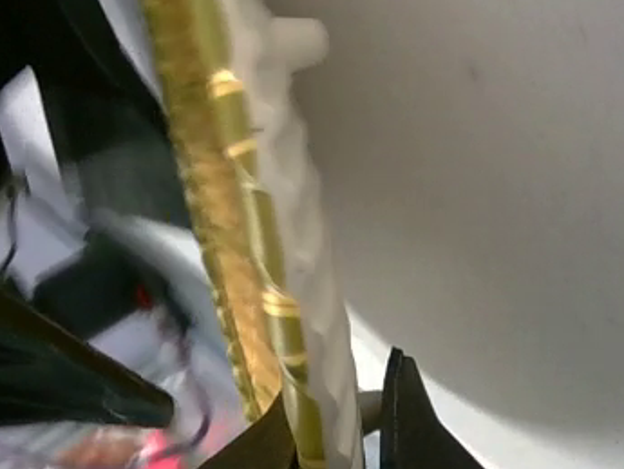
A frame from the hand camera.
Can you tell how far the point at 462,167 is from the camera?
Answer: 5.5 inches
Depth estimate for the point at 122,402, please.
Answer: 7.7 inches
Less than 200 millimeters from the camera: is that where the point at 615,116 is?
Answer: yes
